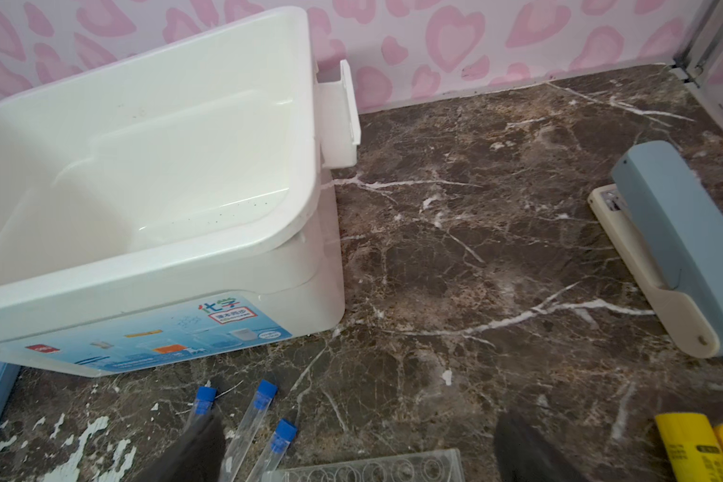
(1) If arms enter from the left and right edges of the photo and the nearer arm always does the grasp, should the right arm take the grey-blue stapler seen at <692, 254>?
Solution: Yes
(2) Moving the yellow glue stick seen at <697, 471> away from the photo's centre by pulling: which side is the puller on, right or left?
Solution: Right
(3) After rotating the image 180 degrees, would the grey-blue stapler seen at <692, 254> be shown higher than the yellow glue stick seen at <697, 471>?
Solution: No
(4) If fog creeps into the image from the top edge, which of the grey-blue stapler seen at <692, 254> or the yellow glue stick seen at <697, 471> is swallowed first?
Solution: The grey-blue stapler
